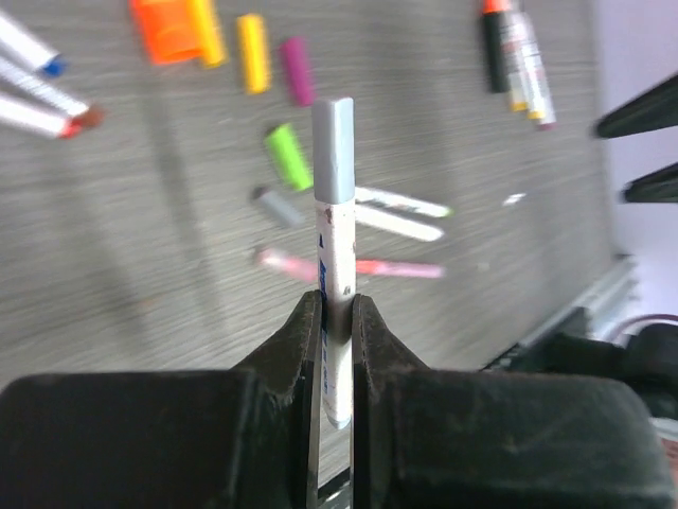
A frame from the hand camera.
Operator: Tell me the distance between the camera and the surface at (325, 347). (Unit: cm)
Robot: about 15.3 centimeters
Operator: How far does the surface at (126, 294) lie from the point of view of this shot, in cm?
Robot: about 21.0 centimeters
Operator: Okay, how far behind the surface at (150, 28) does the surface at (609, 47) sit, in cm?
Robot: about 39.4 centimeters
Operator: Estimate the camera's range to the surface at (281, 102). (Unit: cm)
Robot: about 26.5 centimeters
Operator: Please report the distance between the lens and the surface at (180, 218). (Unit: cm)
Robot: about 22.7 centimeters
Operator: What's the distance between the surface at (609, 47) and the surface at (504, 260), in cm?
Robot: about 41.9 centimeters
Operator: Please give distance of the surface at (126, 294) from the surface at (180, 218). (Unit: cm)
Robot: about 4.8 centimeters
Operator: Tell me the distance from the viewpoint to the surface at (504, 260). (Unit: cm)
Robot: about 43.3 centimeters
